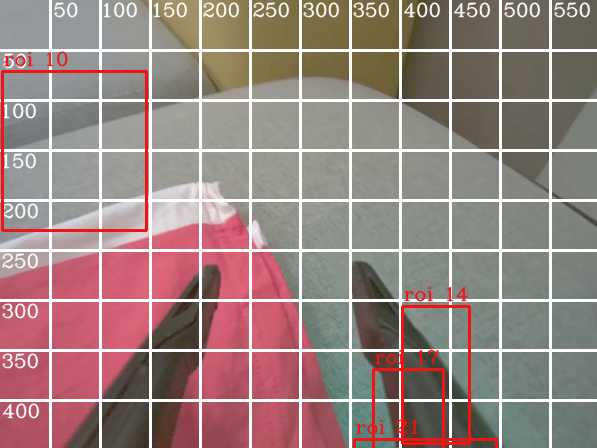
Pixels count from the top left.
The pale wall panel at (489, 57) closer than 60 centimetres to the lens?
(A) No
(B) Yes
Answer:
B
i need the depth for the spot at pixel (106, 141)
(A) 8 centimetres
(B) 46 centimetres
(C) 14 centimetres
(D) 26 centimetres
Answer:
D
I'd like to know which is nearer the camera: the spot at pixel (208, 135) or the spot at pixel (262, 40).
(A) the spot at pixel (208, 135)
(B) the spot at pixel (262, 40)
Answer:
A
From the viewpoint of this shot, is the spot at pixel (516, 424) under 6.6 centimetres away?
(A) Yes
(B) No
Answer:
B
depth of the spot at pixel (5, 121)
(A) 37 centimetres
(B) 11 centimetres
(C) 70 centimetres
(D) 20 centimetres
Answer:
A
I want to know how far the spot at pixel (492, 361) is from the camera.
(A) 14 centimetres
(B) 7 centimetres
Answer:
A
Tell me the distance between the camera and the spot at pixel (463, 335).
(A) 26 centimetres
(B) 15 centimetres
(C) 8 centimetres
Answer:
B
